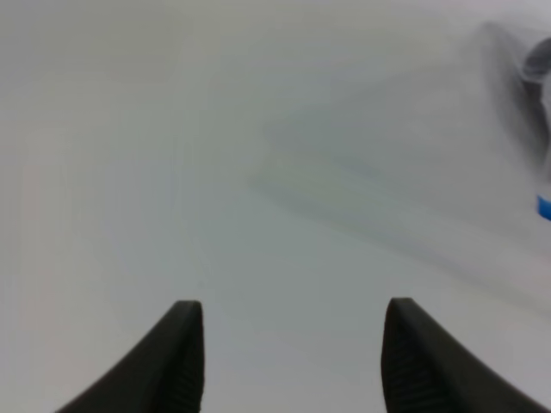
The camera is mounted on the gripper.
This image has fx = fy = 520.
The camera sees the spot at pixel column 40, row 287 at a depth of 209 mm.
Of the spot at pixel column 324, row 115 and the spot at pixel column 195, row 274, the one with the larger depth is the spot at pixel column 324, row 115.
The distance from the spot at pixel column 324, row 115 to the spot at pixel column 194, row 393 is 173 mm.
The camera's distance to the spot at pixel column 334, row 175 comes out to 249 mm.
